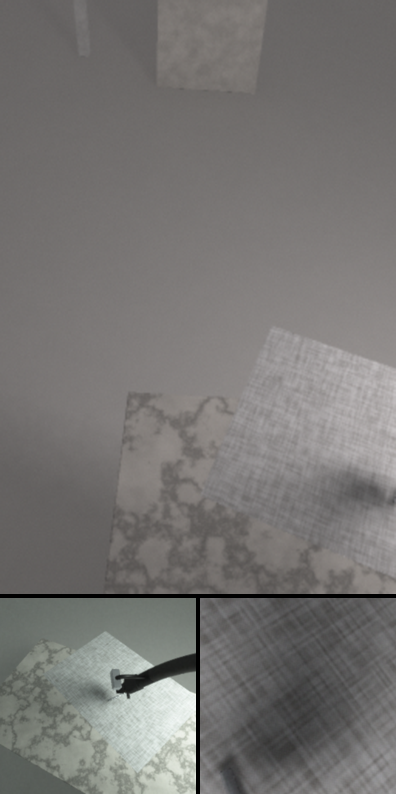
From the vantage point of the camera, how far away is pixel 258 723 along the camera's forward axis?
0.633 feet

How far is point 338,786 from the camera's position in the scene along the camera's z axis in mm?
199

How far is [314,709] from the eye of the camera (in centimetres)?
20.9

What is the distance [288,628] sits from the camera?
0.221 m
